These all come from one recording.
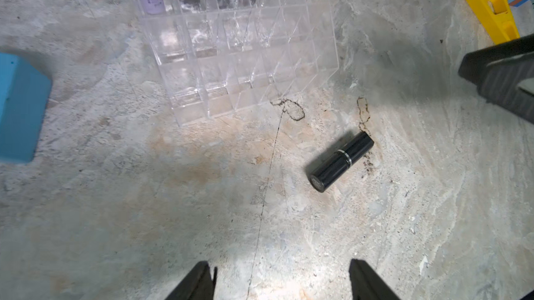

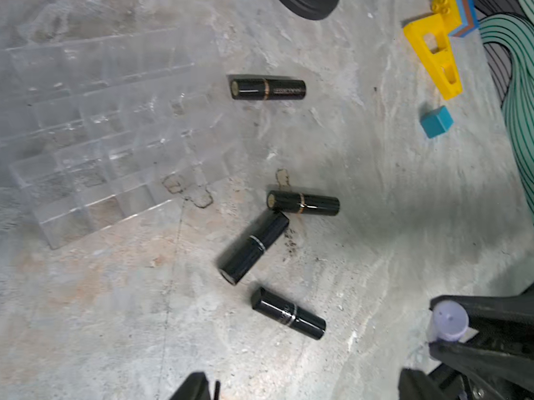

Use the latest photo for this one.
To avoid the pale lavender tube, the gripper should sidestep left.
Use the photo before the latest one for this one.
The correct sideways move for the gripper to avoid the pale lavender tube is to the right.
